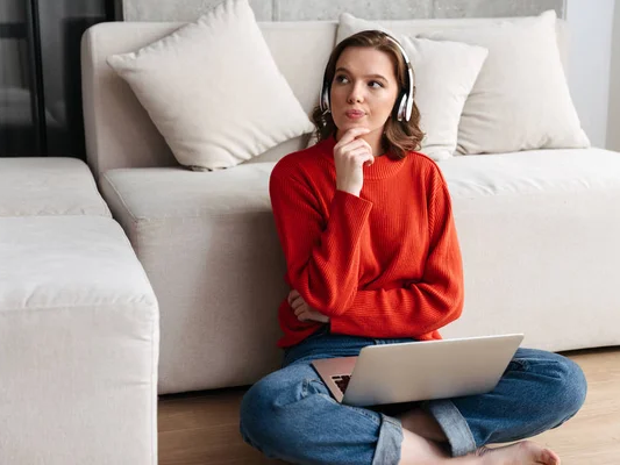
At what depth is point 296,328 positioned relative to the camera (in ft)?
5.95

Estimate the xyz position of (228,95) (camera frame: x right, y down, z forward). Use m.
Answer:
(-0.21, -0.34, 2.43)

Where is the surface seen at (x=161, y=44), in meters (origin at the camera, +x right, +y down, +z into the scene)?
(-0.38, -0.47, 2.44)

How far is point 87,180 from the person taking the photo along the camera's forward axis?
93.2 inches

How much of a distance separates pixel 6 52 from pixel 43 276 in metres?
1.63

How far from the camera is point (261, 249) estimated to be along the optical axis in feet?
6.60

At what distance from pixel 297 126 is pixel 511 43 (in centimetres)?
69

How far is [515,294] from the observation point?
7.27ft

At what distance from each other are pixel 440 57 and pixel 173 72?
0.73 m

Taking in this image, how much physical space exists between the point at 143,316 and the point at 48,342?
0.46 feet

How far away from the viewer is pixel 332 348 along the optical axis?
174 centimetres

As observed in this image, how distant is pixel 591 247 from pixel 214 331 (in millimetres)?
908

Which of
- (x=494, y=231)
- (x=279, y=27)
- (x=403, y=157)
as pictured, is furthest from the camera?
(x=279, y=27)

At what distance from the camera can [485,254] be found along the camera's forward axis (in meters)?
2.17

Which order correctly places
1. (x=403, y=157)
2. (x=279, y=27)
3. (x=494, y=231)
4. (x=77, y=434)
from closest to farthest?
(x=77, y=434) → (x=403, y=157) → (x=494, y=231) → (x=279, y=27)

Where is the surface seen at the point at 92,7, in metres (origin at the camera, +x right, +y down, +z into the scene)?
(-0.66, -0.68, 2.94)

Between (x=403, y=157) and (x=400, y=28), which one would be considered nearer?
(x=403, y=157)

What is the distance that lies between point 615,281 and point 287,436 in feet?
3.58

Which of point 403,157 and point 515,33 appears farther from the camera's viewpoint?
point 515,33

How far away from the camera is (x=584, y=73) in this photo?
3492mm

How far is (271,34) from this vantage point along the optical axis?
2650 millimetres

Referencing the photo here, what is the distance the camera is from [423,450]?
1.62 m
